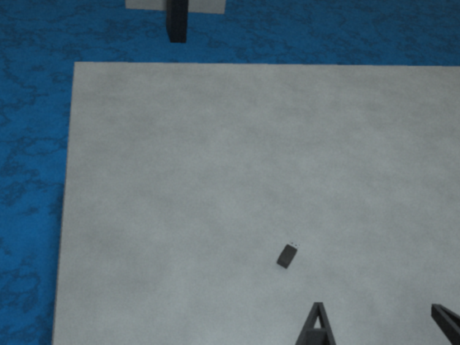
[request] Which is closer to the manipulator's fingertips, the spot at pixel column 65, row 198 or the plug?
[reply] plug
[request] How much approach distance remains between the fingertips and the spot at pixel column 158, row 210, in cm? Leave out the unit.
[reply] 33.8
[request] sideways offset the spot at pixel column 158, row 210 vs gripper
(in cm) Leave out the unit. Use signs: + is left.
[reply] 18.5
